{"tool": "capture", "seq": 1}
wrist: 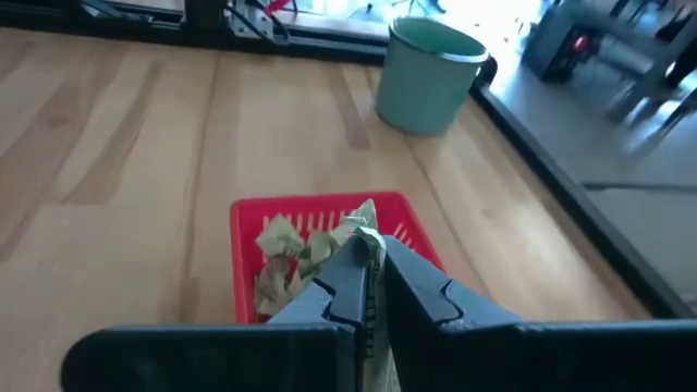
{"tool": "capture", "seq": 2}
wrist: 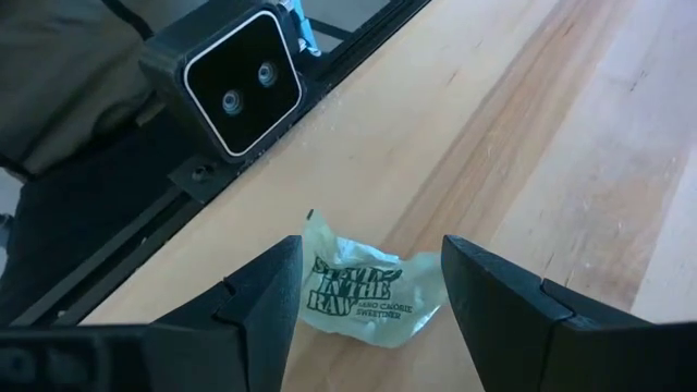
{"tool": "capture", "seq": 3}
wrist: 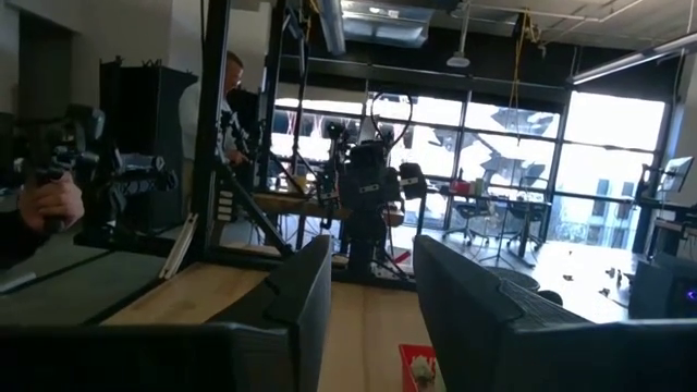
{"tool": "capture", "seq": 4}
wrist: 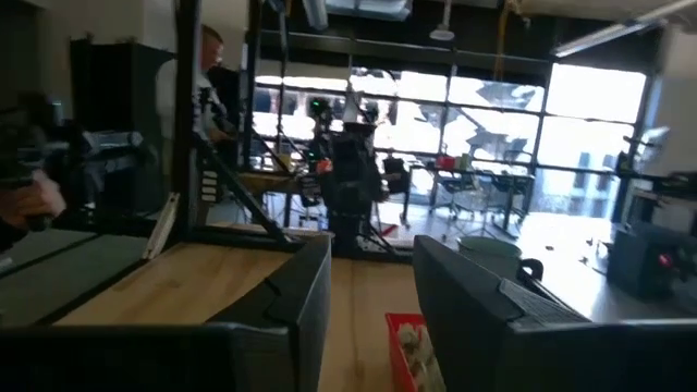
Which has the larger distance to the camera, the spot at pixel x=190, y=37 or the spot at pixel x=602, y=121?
the spot at pixel x=602, y=121
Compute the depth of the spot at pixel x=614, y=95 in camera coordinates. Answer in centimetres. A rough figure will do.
414 cm
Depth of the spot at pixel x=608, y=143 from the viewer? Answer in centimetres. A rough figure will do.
419 cm
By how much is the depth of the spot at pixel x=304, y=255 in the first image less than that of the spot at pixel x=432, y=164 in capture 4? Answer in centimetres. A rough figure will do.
419 cm
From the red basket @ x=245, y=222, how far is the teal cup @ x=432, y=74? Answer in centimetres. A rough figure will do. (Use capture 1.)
25 cm
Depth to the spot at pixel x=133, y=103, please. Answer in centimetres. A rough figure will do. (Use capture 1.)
35 cm
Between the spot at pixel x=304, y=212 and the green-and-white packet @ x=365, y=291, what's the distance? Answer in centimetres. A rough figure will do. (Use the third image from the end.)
4 cm
